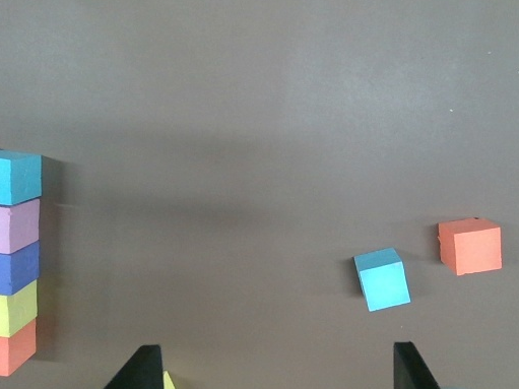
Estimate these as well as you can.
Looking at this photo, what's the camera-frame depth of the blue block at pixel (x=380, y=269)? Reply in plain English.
The blue block at pixel (x=380, y=269) sits about 52.1 centimetres away.
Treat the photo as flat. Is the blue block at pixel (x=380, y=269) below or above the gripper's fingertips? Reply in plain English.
In the photo, the blue block at pixel (x=380, y=269) is above the gripper's fingertips.
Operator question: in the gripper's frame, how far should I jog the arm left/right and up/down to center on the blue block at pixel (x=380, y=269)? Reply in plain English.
To line the gripper up with the blue block at pixel (x=380, y=269) in its own frame, it should move 11.4 centimetres to the right and 6.6 centimetres down.
